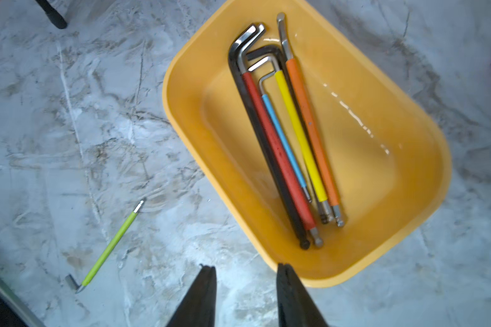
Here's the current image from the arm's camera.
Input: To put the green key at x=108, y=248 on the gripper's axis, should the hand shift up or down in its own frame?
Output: down
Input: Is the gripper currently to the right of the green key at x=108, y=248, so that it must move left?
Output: yes
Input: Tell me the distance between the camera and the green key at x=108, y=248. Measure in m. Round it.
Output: 0.29 m
